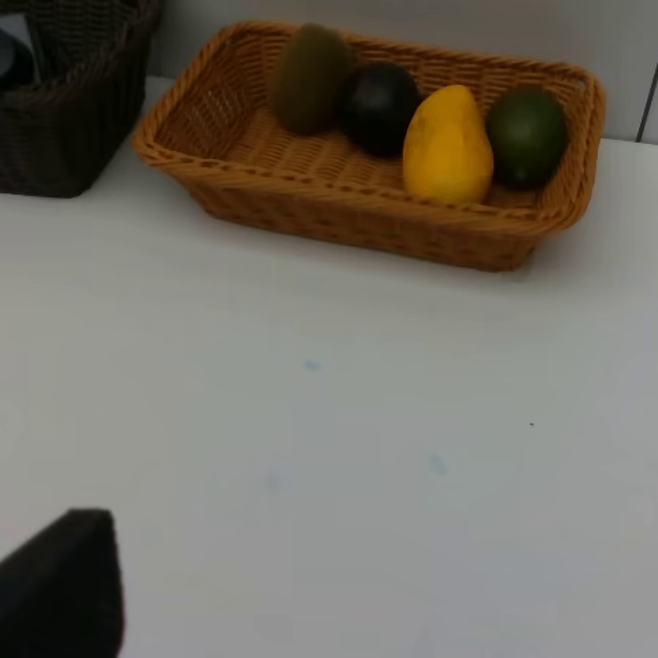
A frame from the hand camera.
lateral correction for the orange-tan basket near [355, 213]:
left by 0.3 inches
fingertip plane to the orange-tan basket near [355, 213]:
17.0 inches
